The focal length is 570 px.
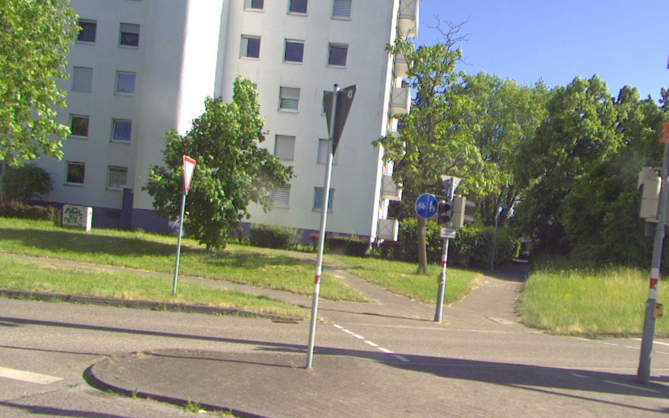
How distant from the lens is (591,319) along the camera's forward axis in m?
15.3

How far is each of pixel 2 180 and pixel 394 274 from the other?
24553 mm

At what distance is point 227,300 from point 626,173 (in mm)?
23789

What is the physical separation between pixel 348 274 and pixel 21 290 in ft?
39.8

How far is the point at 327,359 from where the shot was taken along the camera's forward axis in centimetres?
717

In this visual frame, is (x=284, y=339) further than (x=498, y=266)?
No

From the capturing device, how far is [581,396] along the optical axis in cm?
665

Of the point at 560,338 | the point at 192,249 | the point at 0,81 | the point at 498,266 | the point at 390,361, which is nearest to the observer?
the point at 390,361

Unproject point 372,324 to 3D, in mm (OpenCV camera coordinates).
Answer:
(857, 2475, 12444)

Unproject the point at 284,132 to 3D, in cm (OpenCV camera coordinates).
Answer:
(-287, -433, 3517)

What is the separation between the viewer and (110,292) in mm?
11731

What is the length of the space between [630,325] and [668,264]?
46.1 ft

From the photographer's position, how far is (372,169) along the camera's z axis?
34.2 m

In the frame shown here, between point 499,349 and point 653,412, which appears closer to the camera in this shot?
point 653,412

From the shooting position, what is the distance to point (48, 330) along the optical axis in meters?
8.03

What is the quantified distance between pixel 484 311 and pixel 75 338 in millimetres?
12231

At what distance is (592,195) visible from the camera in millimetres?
32218

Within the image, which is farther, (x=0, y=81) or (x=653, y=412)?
(x=0, y=81)

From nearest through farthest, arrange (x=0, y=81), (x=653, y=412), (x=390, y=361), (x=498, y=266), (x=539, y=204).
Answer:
(x=653, y=412)
(x=390, y=361)
(x=0, y=81)
(x=498, y=266)
(x=539, y=204)

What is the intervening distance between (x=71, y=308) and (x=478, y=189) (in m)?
14.6

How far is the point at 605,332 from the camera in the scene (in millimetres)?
14581

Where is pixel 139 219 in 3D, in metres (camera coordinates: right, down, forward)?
(-10.21, 0.64, 31.71)

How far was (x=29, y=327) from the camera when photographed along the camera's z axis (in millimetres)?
8141
